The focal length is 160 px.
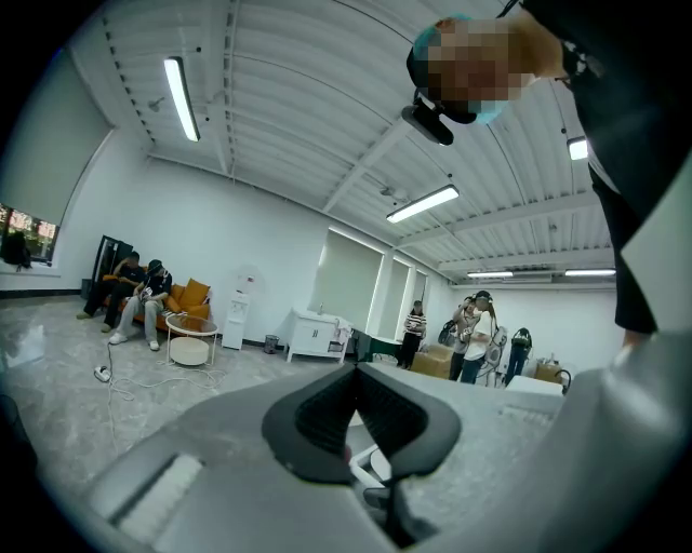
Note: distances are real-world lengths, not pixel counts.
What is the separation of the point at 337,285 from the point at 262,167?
8.287 ft

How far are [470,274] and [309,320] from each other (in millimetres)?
4009

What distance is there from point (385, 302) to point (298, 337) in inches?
88.60

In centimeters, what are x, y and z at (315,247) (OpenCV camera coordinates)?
(-66.3, -62.1, 299.4)

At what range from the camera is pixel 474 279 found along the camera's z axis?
4128 mm

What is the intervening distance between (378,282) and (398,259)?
33.48 inches

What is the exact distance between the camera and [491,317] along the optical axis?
1.353 meters

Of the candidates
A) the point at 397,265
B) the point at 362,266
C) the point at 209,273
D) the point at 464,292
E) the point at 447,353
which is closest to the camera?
the point at 209,273

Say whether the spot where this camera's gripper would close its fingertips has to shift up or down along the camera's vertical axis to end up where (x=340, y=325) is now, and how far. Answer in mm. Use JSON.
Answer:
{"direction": "down", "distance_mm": 677}

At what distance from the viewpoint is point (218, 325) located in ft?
7.127

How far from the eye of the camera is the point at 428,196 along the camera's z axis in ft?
5.564

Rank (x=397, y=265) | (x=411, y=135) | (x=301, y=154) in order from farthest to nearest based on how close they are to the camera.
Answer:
(x=397, y=265) > (x=301, y=154) > (x=411, y=135)

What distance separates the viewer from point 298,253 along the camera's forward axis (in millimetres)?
2847

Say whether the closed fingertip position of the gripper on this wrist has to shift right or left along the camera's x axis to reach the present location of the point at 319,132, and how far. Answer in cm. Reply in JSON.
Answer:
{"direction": "left", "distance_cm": 35.6}

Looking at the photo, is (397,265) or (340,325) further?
(397,265)

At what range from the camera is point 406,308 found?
408.6 centimetres

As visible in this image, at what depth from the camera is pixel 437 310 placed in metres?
4.558

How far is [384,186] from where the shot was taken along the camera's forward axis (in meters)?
2.107

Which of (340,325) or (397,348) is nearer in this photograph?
(340,325)

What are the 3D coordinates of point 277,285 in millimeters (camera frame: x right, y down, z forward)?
(-1253, 85, 2654)

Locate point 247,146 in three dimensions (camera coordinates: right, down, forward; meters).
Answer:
(-1.466, -1.916, 1.686)

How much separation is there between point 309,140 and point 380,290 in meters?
3.086

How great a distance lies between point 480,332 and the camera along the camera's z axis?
135.6 cm

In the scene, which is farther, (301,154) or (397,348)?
(397,348)

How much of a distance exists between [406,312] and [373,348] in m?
1.759

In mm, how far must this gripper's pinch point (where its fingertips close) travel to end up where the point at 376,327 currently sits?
3725

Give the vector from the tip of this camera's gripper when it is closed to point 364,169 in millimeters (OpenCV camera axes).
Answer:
(162, -1370, 1579)
